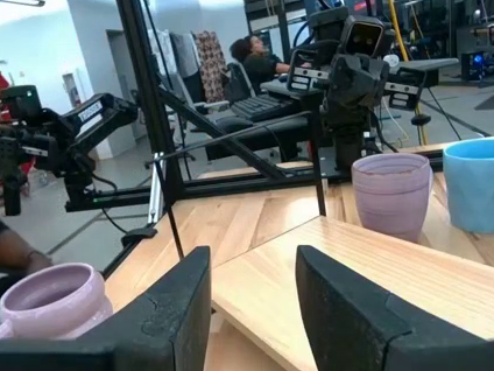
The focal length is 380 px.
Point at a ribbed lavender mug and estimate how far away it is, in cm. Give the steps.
Location: (392, 176)
Endpoints: (354, 192), (428, 198)
Apparent span = √((428 - 354)² + (198 - 192)²) = 74 px
Physical span ≈ 8.2 cm
Depth = focal length × physical span / apparent span = 380 × 8.2 / 74 = 42.1 cm
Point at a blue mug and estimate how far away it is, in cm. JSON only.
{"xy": [482, 162], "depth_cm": 42.4}
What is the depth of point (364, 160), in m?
0.49
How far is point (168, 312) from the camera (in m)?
0.07
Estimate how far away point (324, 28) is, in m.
0.56
